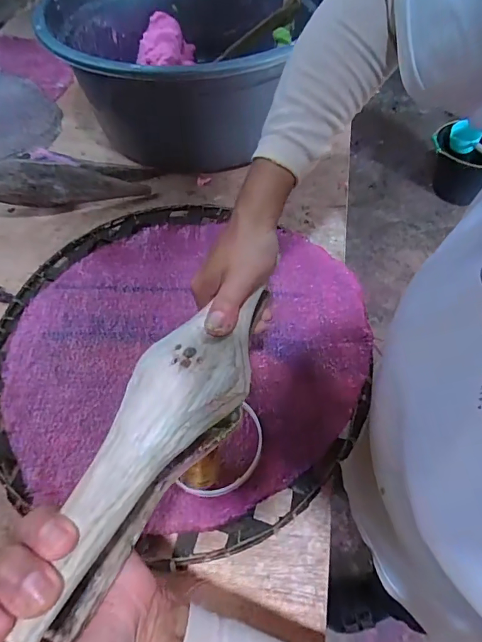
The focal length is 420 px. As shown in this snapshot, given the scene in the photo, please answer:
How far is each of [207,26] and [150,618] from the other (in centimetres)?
82.0

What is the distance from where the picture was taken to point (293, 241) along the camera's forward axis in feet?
1.673

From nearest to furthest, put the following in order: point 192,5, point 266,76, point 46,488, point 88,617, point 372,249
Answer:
point 88,617
point 46,488
point 266,76
point 192,5
point 372,249

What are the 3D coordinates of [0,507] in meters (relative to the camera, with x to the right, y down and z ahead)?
(-0.202, 0.155, 0.387)

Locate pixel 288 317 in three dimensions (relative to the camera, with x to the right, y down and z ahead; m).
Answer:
(0.053, -0.005, 0.463)

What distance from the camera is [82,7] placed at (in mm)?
605

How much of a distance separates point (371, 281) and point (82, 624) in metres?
1.542

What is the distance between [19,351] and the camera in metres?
0.452

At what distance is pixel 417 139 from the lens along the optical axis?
74.62 inches

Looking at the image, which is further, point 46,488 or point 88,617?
point 46,488

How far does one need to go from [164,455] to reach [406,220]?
69.85 inches

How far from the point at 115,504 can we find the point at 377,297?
1.445 metres

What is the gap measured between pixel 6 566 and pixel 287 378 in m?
0.281

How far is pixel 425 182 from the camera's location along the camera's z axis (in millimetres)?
1891

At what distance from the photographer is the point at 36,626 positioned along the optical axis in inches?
7.20

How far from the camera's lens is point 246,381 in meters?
0.271

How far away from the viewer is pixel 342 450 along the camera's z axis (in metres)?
0.385

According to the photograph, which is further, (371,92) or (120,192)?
(120,192)

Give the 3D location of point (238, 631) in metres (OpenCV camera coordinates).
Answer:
(0.000, 0.173, 0.258)

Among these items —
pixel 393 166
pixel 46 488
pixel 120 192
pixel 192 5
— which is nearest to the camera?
pixel 46 488

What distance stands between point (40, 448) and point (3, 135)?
0.535 metres

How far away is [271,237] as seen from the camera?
329 millimetres

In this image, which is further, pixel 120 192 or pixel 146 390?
pixel 120 192
